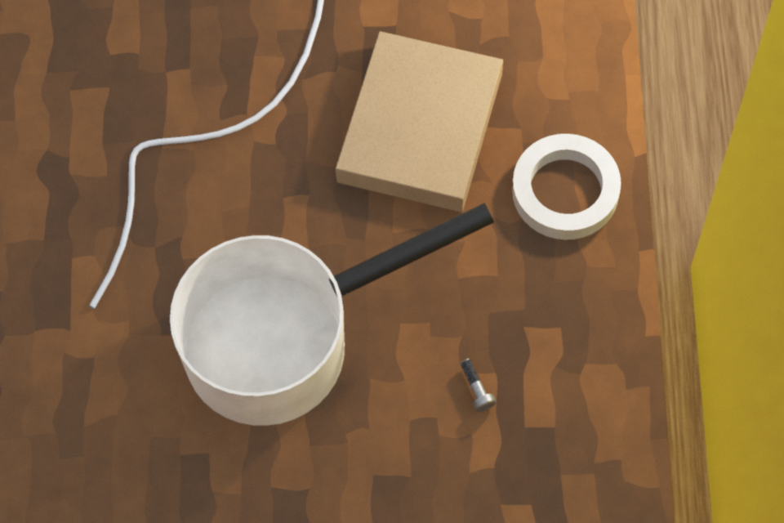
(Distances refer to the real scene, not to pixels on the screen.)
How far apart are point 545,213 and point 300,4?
14.87 inches

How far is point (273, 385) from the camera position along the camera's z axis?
1951 mm

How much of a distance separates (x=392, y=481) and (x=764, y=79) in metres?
0.780

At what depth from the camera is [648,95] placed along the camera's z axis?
3150 mm

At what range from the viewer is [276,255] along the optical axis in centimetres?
194.9

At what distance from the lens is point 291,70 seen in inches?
82.79

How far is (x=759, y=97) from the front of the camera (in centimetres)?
239.7

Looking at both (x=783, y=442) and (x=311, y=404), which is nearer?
(x=311, y=404)

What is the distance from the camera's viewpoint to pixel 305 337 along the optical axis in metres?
1.971

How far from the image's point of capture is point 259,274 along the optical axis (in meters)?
1.993

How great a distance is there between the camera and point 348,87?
2.093 m

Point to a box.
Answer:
(420, 121)

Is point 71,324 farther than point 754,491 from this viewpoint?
No

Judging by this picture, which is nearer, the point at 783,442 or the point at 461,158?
the point at 461,158

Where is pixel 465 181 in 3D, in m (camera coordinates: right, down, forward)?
(0.076, -0.084, 2.007)

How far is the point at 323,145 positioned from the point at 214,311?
0.223 meters

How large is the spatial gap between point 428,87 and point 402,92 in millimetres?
29

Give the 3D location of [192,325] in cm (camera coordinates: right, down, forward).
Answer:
(-20.6, 6.6, 197.9)
